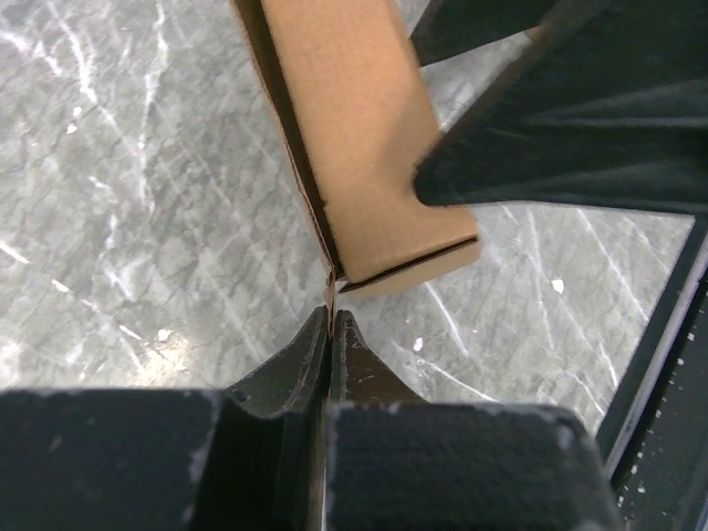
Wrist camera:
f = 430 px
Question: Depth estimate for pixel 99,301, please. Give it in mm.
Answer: 222 millimetres

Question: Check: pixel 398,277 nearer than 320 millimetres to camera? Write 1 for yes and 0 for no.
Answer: 1

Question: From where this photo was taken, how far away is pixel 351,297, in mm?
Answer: 253 millimetres

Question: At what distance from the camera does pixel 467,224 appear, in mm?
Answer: 144 millimetres

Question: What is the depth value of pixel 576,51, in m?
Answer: 0.084 metres

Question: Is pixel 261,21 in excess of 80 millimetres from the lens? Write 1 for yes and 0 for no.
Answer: 1

